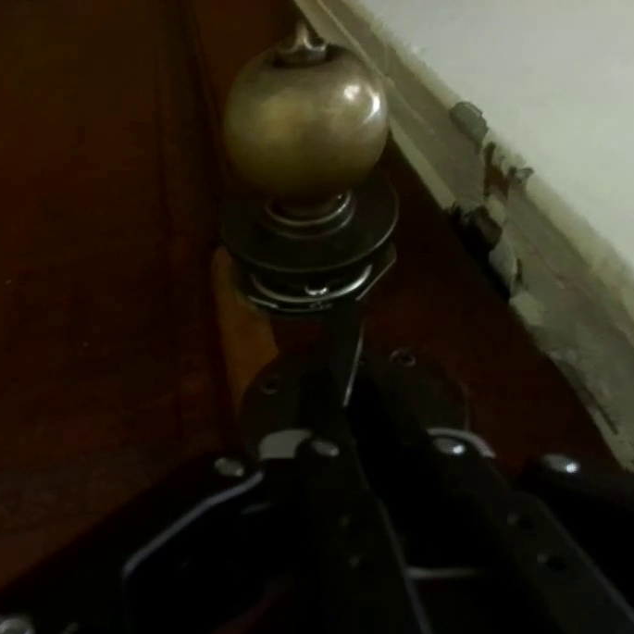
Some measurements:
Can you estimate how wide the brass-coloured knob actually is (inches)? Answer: 2.0
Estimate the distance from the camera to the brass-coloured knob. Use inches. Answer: 8.0
